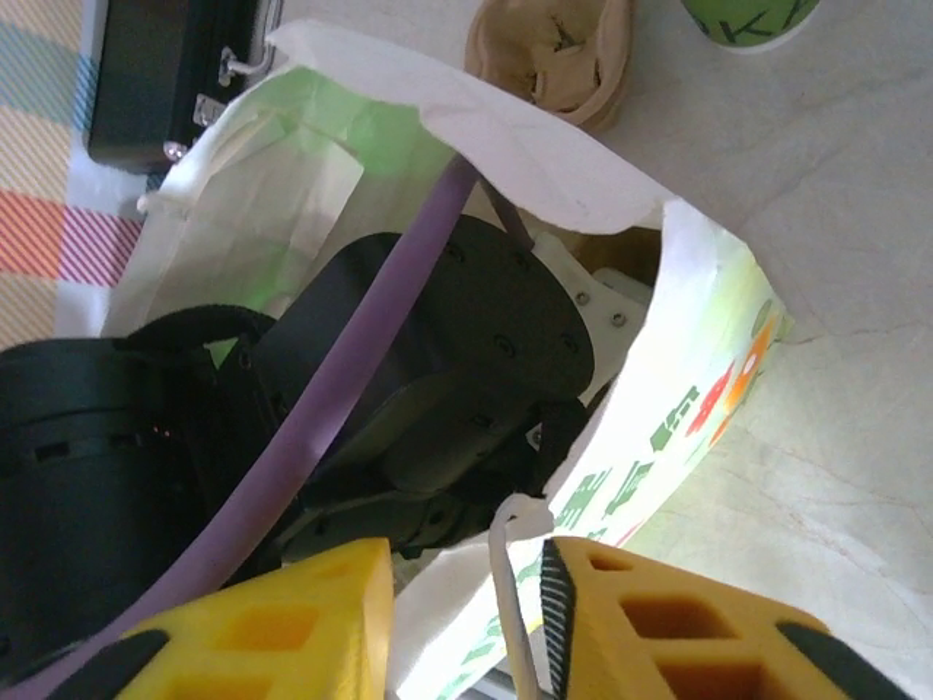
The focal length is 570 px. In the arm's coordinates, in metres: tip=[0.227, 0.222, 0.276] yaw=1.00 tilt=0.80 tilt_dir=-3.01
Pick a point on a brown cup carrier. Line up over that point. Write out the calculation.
Brown cup carrier: at (559, 54)
Going straight down, the gripper lands at: (736, 462)
Error right in the image ≈ -0.084 m
Error up in the image ≈ 0.259 m
Image right, in the arm's axes = (cos(yaw), sin(yaw)) = (cos(1.00), sin(1.00)) = (0.540, 0.841)
Image up, in the arm's axes = (-sin(yaw), cos(yaw)) = (-0.841, 0.540)
Move = error right × image right + error up × image up = -0.084 × (0.540, 0.841) + 0.259 × (-0.841, 0.540) = (-0.263, 0.069) m
New position = tip + move = (0.227, 0.222) + (-0.263, 0.069) = (-0.036, 0.291) m
Length of the move = √((-0.263)² + 0.069²) = 0.272 m
Already lined up (within 0.02 m)? 0.272 ≥ 0.02, so no
